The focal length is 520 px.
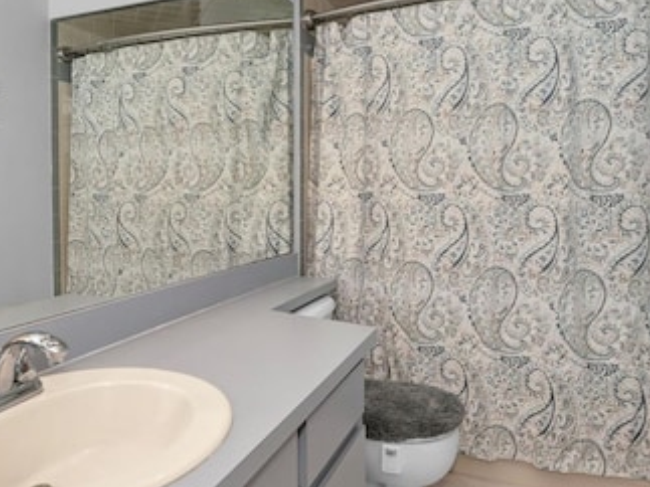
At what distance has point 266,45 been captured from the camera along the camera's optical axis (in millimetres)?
2092

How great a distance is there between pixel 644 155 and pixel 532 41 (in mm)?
577

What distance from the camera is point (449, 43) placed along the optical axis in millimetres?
2058

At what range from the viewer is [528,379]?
81.4 inches

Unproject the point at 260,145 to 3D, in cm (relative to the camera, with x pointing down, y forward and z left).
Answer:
(-40, 206, 26)

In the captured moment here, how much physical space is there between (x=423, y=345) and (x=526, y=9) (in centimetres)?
137

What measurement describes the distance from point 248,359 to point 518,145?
138 cm

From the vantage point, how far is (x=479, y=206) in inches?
81.2

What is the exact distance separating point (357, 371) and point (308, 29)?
165 centimetres

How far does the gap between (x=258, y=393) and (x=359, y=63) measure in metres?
1.65

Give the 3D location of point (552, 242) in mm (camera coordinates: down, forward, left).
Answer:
(-9, 1994, -849)

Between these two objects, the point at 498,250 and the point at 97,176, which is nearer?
the point at 97,176

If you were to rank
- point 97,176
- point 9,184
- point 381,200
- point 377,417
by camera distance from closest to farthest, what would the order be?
point 9,184
point 97,176
point 377,417
point 381,200

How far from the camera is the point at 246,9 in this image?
1.94 m

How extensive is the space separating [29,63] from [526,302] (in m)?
1.82

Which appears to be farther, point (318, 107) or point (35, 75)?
point (318, 107)

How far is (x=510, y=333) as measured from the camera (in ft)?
6.79

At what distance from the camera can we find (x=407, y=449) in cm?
171

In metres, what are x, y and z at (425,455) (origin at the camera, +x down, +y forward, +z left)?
(0.68, 1.72, -0.32)

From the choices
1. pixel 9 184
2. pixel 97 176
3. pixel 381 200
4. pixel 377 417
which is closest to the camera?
pixel 9 184

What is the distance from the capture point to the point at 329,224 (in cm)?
231

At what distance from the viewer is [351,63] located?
2.23 metres
